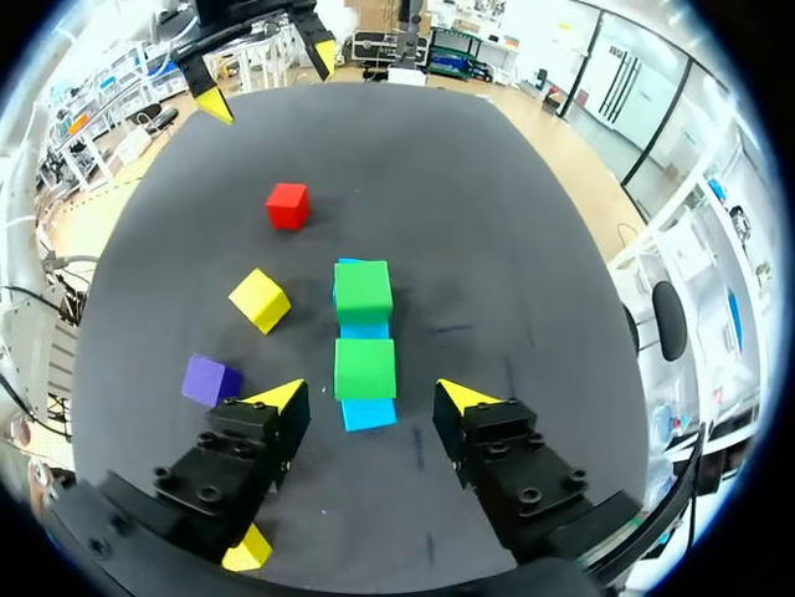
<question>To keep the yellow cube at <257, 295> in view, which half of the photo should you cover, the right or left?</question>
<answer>Right.</answer>
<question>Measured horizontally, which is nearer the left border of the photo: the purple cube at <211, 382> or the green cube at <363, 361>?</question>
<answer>The purple cube.</answer>
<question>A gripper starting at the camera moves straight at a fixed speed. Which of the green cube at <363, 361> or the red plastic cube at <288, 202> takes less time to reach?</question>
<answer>The green cube.</answer>
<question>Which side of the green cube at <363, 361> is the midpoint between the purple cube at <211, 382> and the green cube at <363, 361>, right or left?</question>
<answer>Left.</answer>
